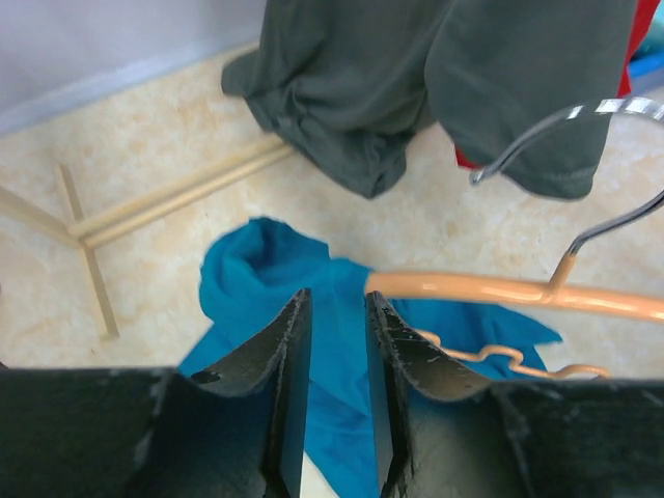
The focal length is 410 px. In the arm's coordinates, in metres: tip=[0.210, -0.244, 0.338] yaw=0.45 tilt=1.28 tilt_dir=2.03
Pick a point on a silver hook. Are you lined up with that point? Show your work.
Silver hook: at (598, 106)
Where the gripper would land, going straight down: (355, 384)
Error right in the picture ≈ 0.126 m
Error up in the picture ≈ 0.099 m
Picture right, in the arm's axes = (cos(yaw), sin(yaw)) = (cos(0.45), sin(0.45)) = (0.900, 0.435)
Picture up, in the arm's axes = (-sin(yaw), cos(yaw)) = (-0.435, 0.900)
Move = error right × picture right + error up × picture up = 0.126 × (0.900, 0.435) + 0.099 × (-0.435, 0.900) = (0.070, 0.144) m
Goal = tip + move = (0.210, -0.244) + (0.070, 0.144) = (0.280, -0.100) m
Length of the move = √(0.070² + 0.144²) = 0.160 m
Lined up (within 0.02 m)? 0.160 ≥ 0.02, so no
